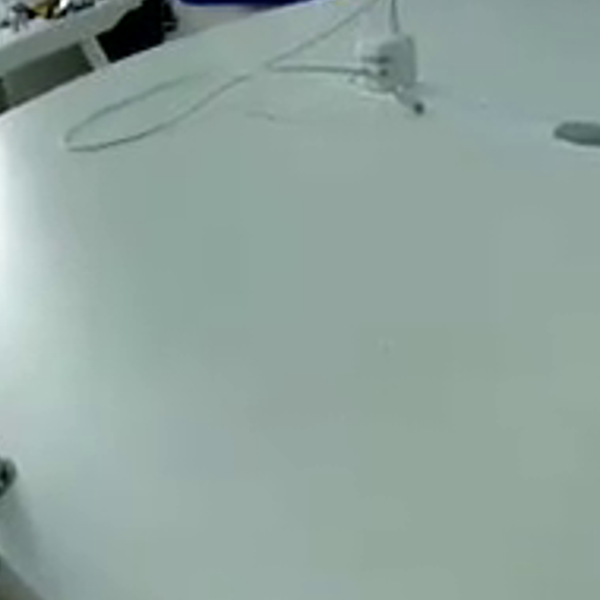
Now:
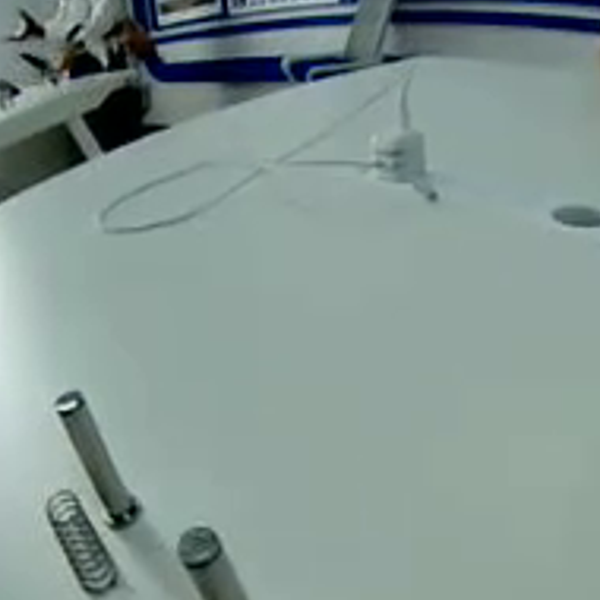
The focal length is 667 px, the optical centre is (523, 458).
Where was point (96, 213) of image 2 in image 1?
[66, 130]
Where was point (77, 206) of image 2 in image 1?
[52, 125]
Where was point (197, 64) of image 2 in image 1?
out of view
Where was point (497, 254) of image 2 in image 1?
[479, 171]
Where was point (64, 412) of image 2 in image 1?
out of view
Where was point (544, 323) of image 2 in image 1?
[522, 254]
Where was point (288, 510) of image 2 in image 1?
[163, 486]
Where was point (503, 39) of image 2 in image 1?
out of view
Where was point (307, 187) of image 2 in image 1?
[284, 98]
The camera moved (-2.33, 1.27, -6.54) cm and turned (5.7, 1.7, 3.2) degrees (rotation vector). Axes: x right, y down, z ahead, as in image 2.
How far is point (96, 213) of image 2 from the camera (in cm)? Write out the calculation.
Match in image 1: (66, 130)
Lens distortion: too large to triangulate
Estimated depth ≈ 50.7 cm
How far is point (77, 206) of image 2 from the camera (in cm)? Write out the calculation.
Match in image 1: (52, 125)
Lens distortion: too large to triangulate
Estimated depth ≈ 53.5 cm
